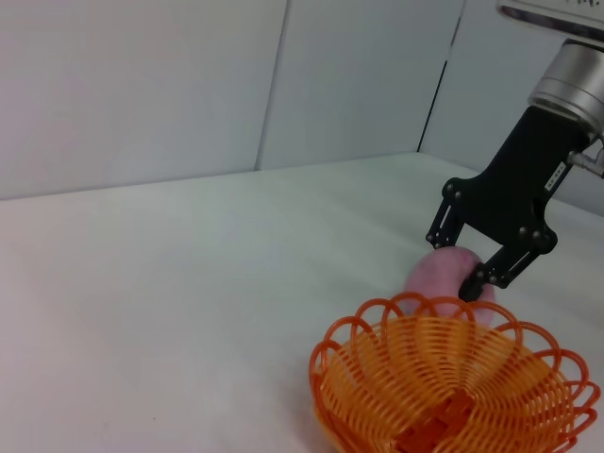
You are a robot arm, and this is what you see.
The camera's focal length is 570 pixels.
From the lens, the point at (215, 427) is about 0.274 metres away.
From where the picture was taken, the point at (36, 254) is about 0.387 metres away.
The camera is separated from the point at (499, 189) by 0.375 metres.
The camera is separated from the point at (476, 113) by 0.824 metres.
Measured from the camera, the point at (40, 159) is 0.459 metres away.
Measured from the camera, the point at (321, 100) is 0.664 metres away.
